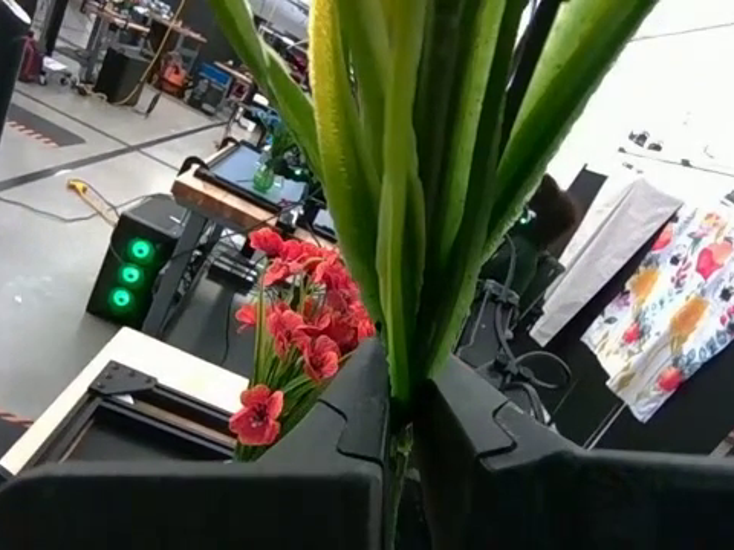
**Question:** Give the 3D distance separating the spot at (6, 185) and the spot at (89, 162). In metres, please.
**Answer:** approx. 0.905 m

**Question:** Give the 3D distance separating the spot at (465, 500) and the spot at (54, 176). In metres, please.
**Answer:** approx. 3.596 m

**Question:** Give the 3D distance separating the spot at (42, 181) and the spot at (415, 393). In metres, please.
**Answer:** approx. 3.438 m

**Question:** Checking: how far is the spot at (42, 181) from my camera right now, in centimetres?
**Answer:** approx. 286.9 cm

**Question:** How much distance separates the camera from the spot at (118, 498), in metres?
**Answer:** approx. 0.034 m

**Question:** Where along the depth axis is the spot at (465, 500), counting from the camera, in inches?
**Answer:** approx. 2.4 in

